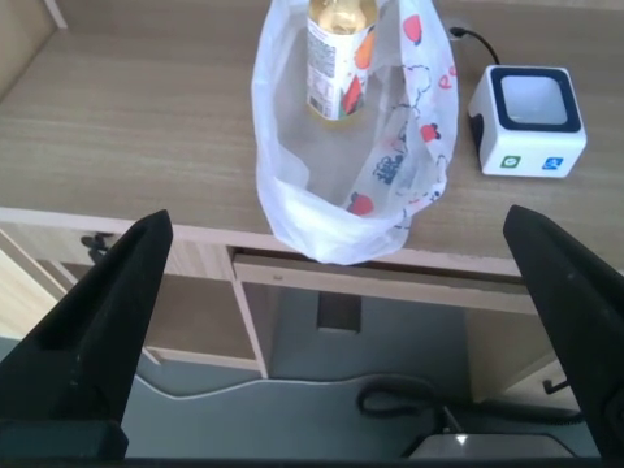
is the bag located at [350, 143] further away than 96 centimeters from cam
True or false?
False
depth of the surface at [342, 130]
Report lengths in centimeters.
Depth: 50.2 centimeters.
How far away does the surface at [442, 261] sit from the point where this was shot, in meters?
The surface at [442, 261] sits about 0.430 meters away.
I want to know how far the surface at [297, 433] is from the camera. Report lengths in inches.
Looks like 37.4 inches.
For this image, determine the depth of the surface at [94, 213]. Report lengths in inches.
About 16.9 inches from the camera.
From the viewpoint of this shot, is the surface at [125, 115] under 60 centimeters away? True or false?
True
